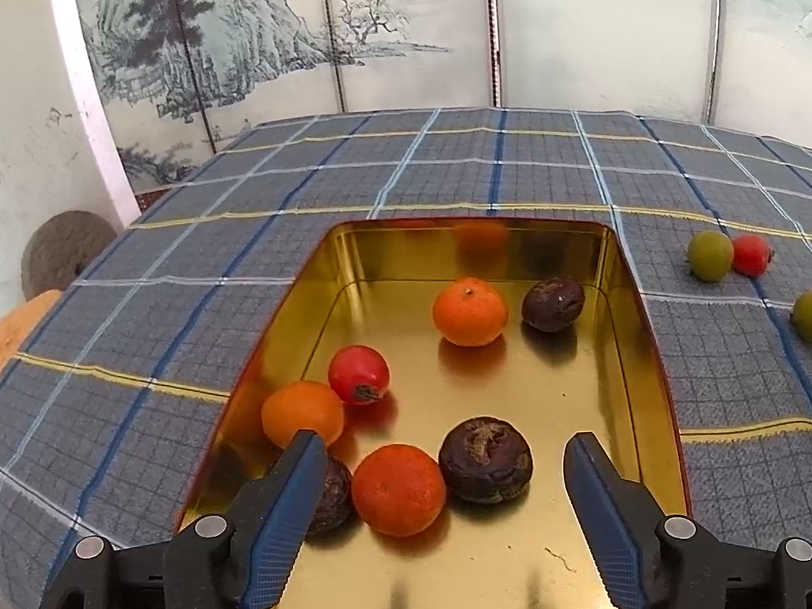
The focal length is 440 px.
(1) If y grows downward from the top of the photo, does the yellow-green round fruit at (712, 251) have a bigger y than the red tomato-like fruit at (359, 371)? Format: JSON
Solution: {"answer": "no"}
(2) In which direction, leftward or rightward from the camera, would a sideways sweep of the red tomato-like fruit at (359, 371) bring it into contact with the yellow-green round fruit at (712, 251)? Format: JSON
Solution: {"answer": "rightward"}
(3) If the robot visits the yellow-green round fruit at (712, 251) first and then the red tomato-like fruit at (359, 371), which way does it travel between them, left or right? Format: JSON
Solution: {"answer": "left"}
